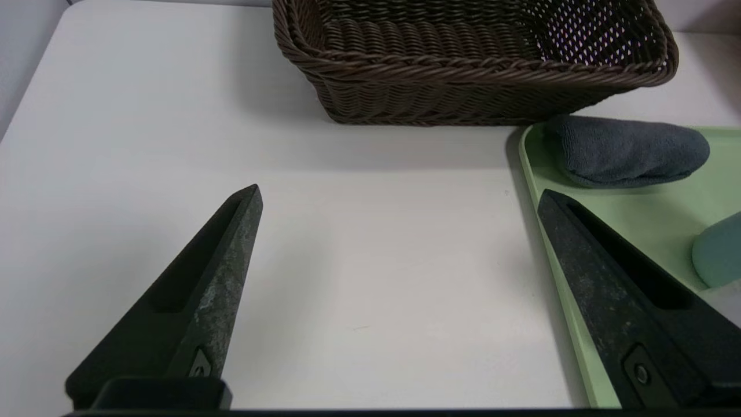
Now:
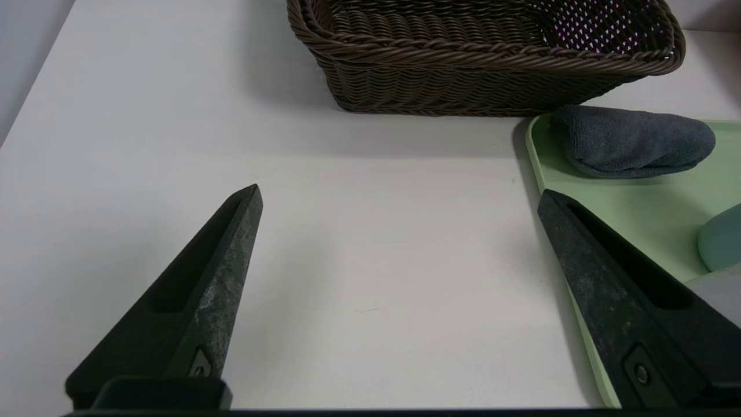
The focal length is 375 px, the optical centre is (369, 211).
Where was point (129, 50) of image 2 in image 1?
[119, 63]
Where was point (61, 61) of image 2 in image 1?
[50, 76]
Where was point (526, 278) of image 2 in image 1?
[519, 292]
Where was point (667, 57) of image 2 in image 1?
[660, 68]
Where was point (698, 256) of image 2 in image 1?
[693, 269]
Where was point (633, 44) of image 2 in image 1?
[626, 53]
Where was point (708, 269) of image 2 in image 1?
[706, 283]
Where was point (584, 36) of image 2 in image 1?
[578, 43]
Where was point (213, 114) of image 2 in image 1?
[204, 128]
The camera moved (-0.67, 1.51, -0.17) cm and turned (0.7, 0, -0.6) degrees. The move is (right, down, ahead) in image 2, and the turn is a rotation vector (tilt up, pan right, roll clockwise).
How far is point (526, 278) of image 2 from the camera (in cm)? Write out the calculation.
In image 1: (519, 292)
Lens distortion: small
With the camera's turn undone = (519, 292) rotated by (-0.7, 0, 0.6) degrees = (519, 298)
Shift in y = 298 − 278 = 20 px
Pixels from centre = 298 − 211 = 87 px
Depth = (focal length × move down − pixels from centre × move ahead) ÷ shift = (375 × 1.51 − 87 × (-0.17)) ÷ 20 = (566.25 − (-14.79)) ÷ 20 = 581.04 ÷ 20 = 29.1 cm
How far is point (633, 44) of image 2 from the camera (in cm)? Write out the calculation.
In image 1: (626, 53)
Lens distortion: small
With the camera's turn undone = (626, 53) rotated by (-0.7, 0, 0.6) degrees = (626, 61)
Shift in y = 61 − 44 = 17 px
Pixels from centre = 61 − 211 = -150 px
Depth = (focal length × move down − pixels from centre × move ahead) ÷ shift = (375 × 1.51 − (-150) × (-0.17)) ÷ 17 = (566.25 − 25.5) ÷ 17 = 540.75 ÷ 17 = 31.8 cm
